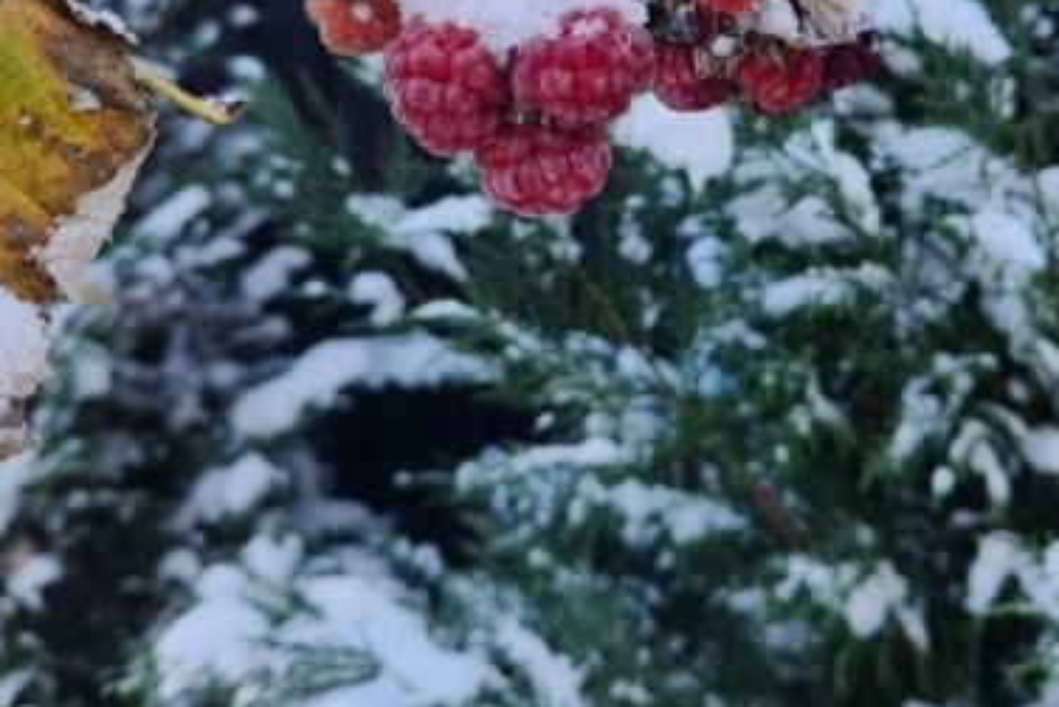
### Planning a pinch grasp: is the raspberry cluster at (519, 102) narrower than the 1 centimetre finger gap? True or false?
False

### What's the depth of the red raspberry at (542, 167) in this frame?
37.4 centimetres

### Along the viewing direction, how far away is the raspberry cluster at (519, 102)?
37.0 centimetres

### The red raspberry at (542, 167): how long?
1.8 centimetres

### Width of the pink raspberry at (581, 69) please.
1.9 centimetres

